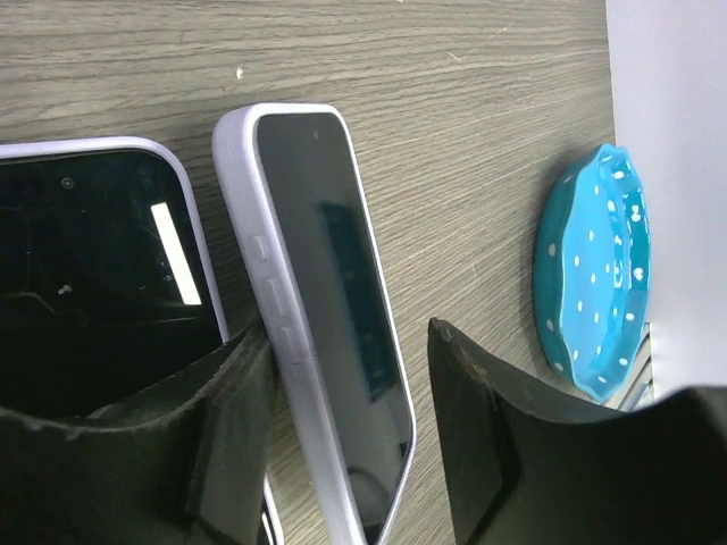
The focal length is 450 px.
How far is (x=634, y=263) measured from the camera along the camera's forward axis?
405 mm

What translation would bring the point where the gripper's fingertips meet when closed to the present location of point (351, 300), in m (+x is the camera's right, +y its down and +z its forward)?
(-0.001, -0.010, 0.003)

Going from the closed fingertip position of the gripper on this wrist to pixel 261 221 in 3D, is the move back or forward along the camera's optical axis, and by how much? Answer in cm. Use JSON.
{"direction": "back", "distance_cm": 3.5}

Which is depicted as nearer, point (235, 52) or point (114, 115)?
point (114, 115)

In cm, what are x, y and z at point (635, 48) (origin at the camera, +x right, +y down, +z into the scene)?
(25.5, -21.3, 41.5)

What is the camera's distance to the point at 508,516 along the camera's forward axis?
0.075 metres

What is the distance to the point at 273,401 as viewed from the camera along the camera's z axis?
0.138m

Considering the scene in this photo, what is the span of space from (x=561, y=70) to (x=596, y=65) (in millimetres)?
72

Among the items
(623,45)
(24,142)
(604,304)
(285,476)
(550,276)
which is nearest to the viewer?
(24,142)

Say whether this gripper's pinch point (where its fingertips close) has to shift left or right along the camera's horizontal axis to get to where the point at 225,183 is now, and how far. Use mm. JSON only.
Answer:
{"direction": "left", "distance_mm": 32}

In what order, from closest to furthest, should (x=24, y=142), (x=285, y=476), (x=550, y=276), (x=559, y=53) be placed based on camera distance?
(x=24, y=142), (x=285, y=476), (x=550, y=276), (x=559, y=53)

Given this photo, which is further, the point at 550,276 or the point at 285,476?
the point at 550,276

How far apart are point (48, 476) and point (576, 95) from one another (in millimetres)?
390

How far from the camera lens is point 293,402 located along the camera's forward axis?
0.420 ft

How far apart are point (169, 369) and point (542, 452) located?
4.09 inches

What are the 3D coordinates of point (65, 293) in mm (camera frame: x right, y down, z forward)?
(-74, 5, 109)

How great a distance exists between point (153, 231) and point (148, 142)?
24mm

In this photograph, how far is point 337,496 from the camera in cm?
13.3

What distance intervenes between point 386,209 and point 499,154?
10.5cm

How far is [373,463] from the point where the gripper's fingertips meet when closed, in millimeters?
46

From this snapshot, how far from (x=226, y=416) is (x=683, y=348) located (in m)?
0.550

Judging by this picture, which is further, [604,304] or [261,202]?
[604,304]

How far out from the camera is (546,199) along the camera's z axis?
12.13 inches

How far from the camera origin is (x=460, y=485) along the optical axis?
0.354 feet

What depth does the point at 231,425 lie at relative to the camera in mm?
93

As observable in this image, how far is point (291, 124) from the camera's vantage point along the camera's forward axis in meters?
0.130

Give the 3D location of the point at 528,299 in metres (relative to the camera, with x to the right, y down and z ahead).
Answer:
(0.111, 0.016, 0.300)
